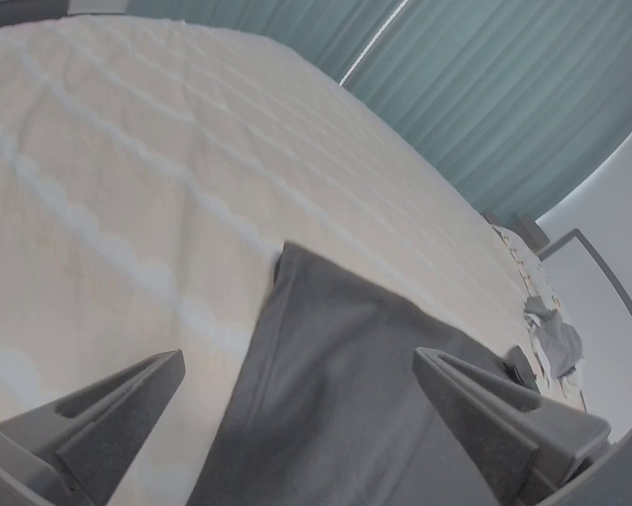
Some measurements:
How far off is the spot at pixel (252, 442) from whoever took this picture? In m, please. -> The camera is 0.106m from the spot at pixel (252, 442).
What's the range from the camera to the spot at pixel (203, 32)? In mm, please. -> Close to 411mm.
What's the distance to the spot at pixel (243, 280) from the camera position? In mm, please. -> 158mm.
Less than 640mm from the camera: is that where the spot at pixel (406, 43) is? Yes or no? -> No
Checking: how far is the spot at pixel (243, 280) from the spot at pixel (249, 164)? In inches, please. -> Approximately 5.1in.
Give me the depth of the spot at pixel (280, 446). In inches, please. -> The spot at pixel (280, 446) sits about 4.4in away.
